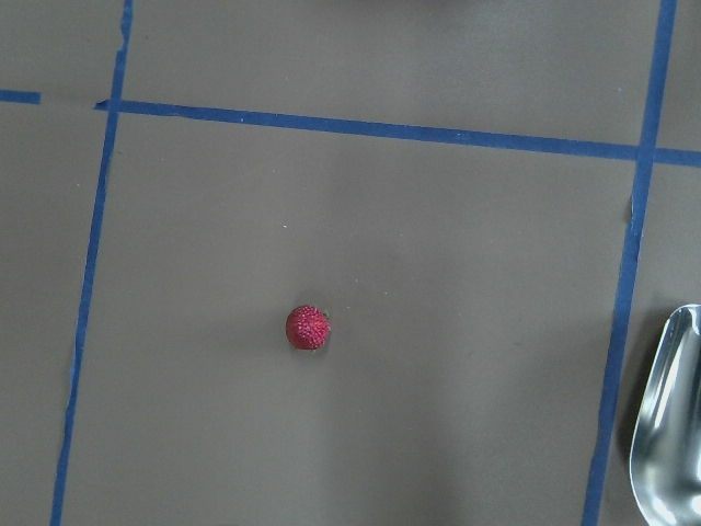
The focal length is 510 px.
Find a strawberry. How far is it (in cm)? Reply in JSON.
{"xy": [309, 327], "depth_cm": 35.2}
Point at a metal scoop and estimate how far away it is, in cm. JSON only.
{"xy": [668, 427], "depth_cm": 31.9}
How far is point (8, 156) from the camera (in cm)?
43.1
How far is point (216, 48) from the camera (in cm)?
39.6
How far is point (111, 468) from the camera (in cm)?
40.6
